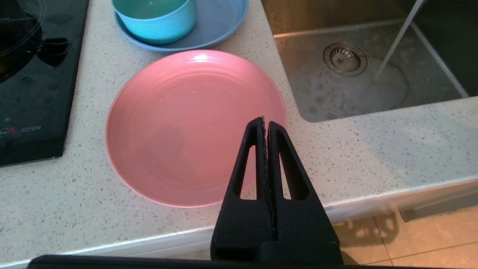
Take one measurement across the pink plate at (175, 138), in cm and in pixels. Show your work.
True span ≈ 20.5 cm
Edge pixels: (133, 190), (243, 58)
Span in the image = √((243 − 133)² + (190 − 58)²) = 172 px
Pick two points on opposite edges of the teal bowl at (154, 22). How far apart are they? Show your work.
True span ≈ 9.7 cm
Edge pixels: (123, 22), (195, 22)
Span in the image = 195 − 123 = 72 px
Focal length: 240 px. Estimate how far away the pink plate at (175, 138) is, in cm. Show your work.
Distance from the camera = focal length × true span ÷ span in the image = 240 × 20.5 ÷ 172 = 28.6 cm
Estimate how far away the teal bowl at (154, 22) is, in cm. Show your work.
Distance from the camera = focal length × true span ÷ span in the image = 240 × 9.7 ÷ 72 = 32.3 cm
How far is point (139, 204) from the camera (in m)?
0.26
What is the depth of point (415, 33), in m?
0.69
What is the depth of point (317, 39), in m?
0.69
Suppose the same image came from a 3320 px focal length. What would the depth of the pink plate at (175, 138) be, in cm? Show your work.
Distance from the camera = focal length × true span ÷ span in the image = 3320 × 20.5 ÷ 172 = 395.7 cm
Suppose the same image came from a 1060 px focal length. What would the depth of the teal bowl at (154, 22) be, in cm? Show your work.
Distance from the camera = focal length × true span ÷ span in the image = 1060 × 9.7 ÷ 72 = 142.8 cm
